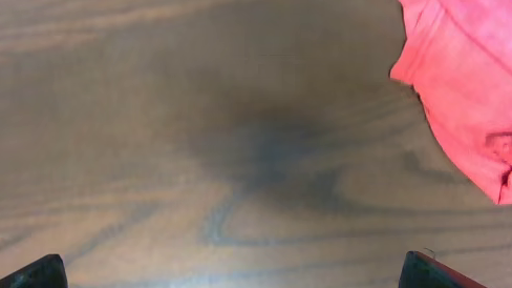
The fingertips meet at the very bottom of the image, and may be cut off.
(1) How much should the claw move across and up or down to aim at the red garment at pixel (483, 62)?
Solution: Right 21.4 cm, up 2.4 cm.
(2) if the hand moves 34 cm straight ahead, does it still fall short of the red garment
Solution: No.
